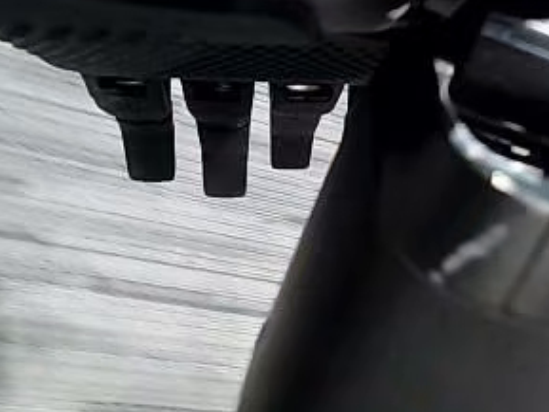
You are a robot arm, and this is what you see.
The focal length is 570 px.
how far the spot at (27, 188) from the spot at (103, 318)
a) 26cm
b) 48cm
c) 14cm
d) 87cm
c) 14cm
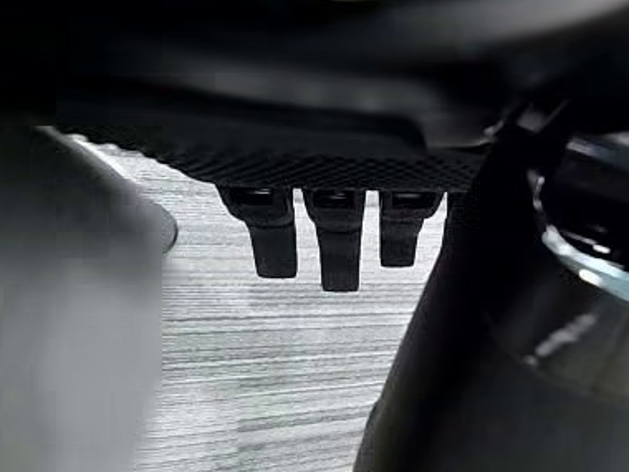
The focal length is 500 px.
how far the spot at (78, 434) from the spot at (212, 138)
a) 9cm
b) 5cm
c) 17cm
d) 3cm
b) 5cm
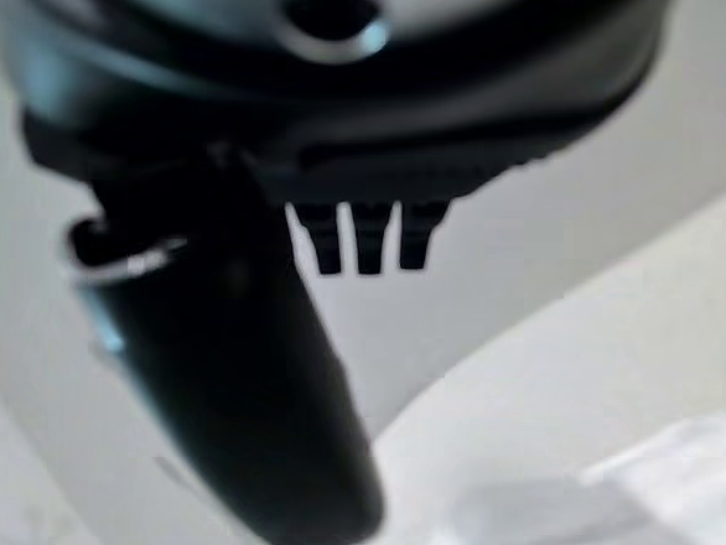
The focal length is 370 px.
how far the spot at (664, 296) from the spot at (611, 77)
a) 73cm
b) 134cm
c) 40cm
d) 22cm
c) 40cm
